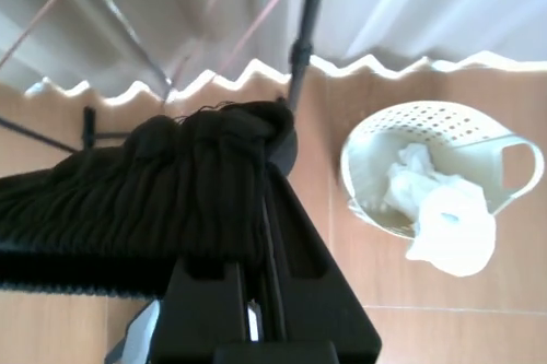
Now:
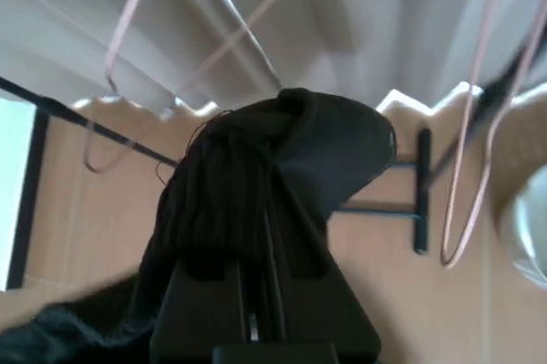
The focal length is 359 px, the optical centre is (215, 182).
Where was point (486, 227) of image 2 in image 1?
[329, 176]
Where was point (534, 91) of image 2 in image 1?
[357, 64]
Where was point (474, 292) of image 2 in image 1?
[323, 233]
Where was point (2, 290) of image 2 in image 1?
out of view
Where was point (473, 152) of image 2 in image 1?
[317, 116]
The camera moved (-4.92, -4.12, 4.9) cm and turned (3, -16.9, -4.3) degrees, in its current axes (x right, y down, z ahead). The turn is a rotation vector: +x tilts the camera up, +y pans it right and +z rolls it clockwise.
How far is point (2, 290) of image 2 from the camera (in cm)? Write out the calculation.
Same point in image 1: out of view, so can't triangulate
Estimated depth ≈ 178.3 cm
